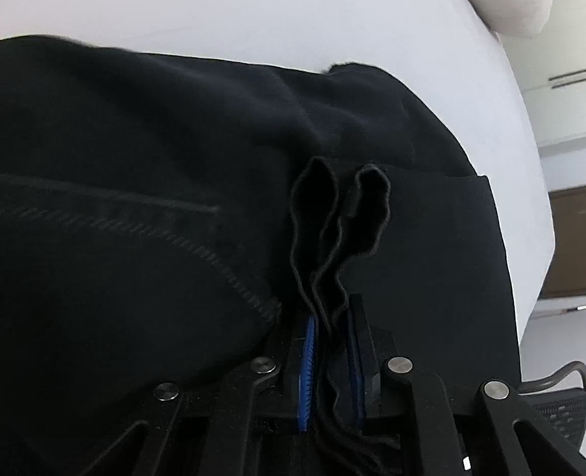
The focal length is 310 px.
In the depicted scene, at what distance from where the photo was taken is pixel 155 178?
10.0 centimetres

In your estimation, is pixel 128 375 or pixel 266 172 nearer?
pixel 128 375

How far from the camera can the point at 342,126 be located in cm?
14.4

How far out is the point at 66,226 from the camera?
81mm

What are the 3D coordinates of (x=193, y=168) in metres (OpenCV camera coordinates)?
(-0.036, -0.024, 0.108)

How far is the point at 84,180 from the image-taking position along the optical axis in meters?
0.087

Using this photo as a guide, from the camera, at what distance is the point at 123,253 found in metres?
0.092

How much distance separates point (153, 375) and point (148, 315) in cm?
2.0

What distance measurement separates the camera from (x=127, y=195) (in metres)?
0.094

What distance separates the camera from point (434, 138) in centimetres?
19.1

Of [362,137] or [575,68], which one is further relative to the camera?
[575,68]

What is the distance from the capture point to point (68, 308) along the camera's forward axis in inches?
3.15

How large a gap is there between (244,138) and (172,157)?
2.9 centimetres

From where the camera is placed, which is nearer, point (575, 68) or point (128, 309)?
point (128, 309)

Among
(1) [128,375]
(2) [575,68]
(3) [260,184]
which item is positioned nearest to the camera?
(1) [128,375]

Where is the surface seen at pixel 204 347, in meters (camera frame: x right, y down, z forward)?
(-0.031, 0.037, 0.100)

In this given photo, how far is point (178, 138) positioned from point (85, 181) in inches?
1.45

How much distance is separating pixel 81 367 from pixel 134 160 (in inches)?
2.83

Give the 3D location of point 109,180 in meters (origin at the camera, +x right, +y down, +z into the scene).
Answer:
(-0.062, -0.018, 0.091)

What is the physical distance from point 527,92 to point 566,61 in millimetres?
470

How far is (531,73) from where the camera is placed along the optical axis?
1.722 m

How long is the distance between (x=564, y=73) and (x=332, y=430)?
112.58 inches

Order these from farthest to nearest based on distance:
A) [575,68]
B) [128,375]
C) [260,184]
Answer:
[575,68] > [260,184] > [128,375]
